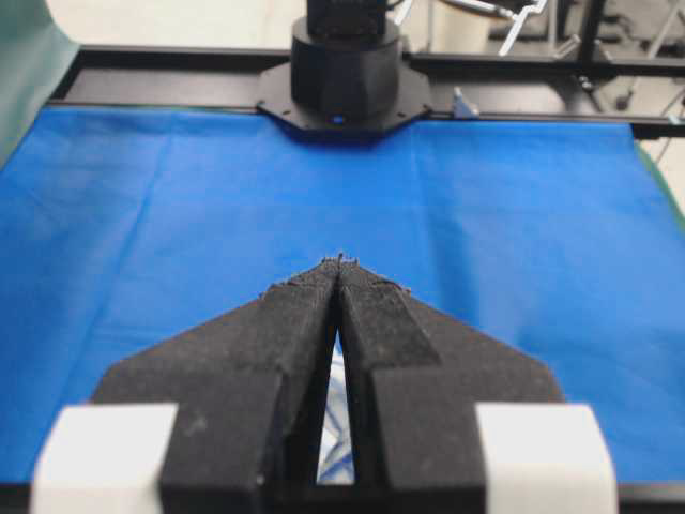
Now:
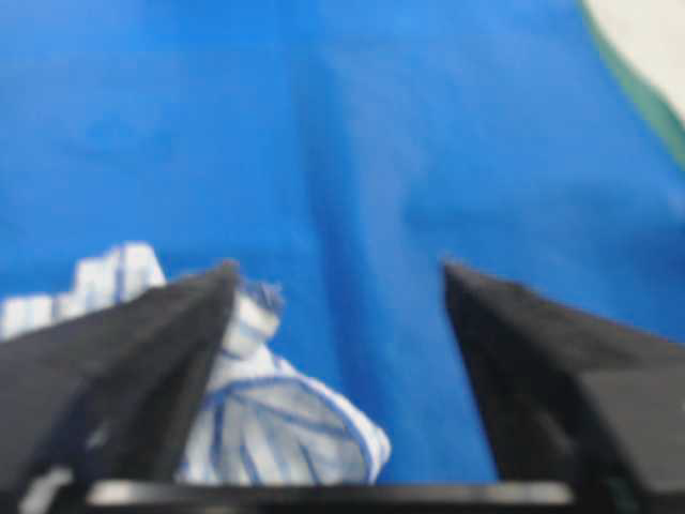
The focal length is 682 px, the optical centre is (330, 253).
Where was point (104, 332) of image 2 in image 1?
on the gripper
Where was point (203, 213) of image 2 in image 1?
hidden
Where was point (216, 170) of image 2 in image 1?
hidden
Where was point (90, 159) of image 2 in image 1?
hidden
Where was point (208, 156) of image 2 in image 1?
hidden
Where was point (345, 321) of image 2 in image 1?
hidden
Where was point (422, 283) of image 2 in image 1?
hidden
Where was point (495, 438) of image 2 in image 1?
on the gripper
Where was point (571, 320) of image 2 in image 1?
on the gripper
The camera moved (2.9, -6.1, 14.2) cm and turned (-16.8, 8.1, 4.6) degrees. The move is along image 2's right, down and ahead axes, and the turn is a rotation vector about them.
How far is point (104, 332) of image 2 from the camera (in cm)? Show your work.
In image 1: it moves with the camera, so can't triangulate
Depth by eye ~ 11.0 cm
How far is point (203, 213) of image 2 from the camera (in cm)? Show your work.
In image 1: hidden, so can't triangulate
Depth by eye ~ 42.4 cm
